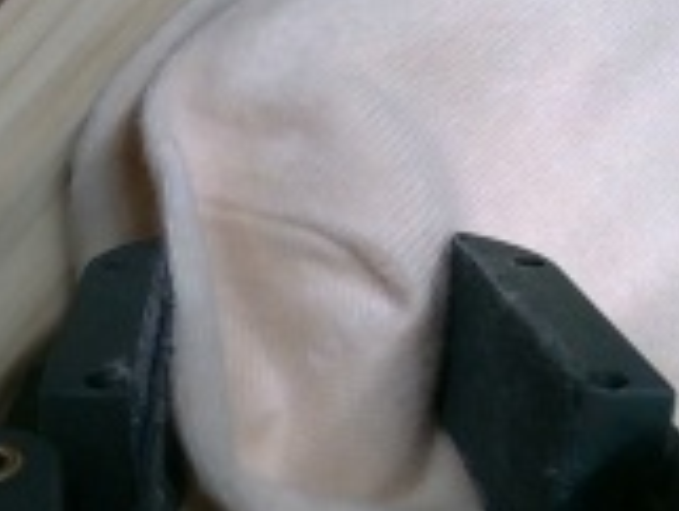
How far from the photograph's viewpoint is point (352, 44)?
11.4 centimetres

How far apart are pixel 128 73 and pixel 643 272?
0.213ft

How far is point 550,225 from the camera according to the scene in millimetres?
104

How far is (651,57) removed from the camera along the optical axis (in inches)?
4.72

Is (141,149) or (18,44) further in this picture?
(18,44)

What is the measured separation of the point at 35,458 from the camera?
0.068 meters

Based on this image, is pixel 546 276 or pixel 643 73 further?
pixel 643 73

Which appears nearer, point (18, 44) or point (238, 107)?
point (238, 107)

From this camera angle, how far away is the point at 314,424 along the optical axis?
0.092 metres

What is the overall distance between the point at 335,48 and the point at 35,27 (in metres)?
0.051

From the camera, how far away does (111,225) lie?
102mm

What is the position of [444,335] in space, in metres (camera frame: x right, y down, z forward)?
(0.011, 0.008, 0.098)

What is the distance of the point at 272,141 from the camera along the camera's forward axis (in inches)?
4.13

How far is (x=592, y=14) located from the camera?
0.402ft

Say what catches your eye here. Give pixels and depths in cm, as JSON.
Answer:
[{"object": "sock", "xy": [651, 6], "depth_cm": 12.5}]

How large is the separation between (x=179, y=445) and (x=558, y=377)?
37 millimetres

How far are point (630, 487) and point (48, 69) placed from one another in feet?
0.322

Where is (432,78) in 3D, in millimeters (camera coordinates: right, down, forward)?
(11, -21, 113)
